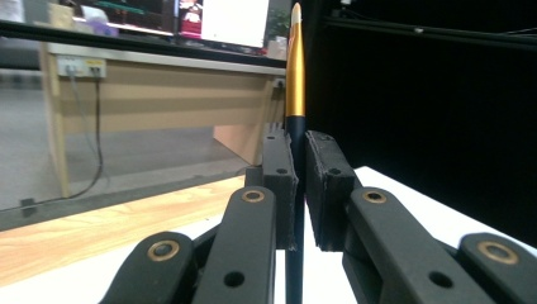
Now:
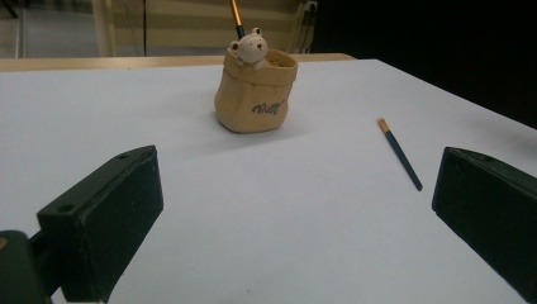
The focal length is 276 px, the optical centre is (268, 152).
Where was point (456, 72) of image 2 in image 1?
[439, 155]
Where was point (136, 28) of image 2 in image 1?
[87, 115]
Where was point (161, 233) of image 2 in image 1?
out of view
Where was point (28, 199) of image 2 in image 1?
out of view
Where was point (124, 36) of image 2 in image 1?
[73, 124]
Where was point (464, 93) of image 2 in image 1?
[451, 176]
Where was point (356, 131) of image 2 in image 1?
out of view
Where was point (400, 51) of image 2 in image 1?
[376, 130]
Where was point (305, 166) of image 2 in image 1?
out of view
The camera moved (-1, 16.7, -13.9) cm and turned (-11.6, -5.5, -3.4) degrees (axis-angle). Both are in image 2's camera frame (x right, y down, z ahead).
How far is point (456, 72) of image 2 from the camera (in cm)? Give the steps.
In image 1: (439, 155)
Lens distortion: small
Corrected for the turn = (439, 155) rotated by (11.6, 5.5, 3.4) degrees = (482, 109)
Disparity in y = 109 - 72 = 37 px
Pixels from centre = 109 - 152 = -43 px
Depth = (focal length * move down - pixels from centre * move ahead) / disparity = (276 * 16.7 - (-43) * (-13.9)) / 37 = (4609.2 - 597.7) / 37 = 4011.5 / 37 = 108.4 cm
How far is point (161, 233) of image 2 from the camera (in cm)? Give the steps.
In image 1: out of view, so can't triangulate
Depth by eye ~ 18.3 cm
